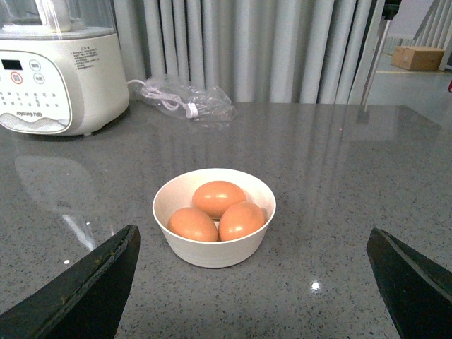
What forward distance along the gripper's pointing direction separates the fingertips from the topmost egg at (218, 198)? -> roughly 16.2 centimetres
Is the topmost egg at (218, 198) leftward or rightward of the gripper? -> left
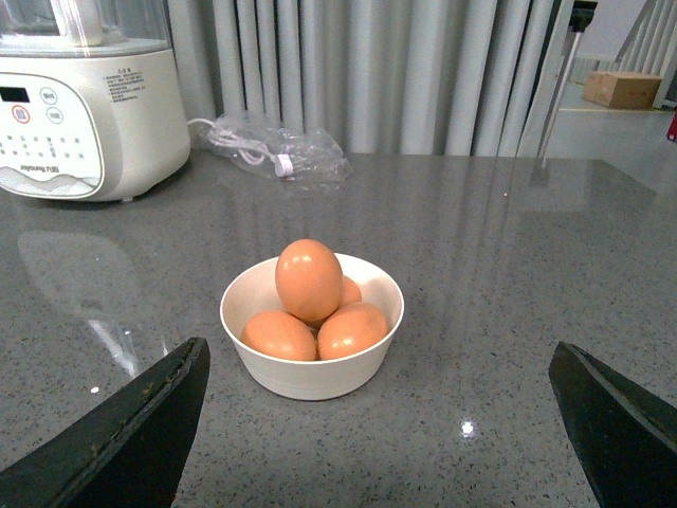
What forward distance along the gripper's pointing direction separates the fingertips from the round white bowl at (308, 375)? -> roughly 9.7 centimetres
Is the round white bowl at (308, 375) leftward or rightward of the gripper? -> left
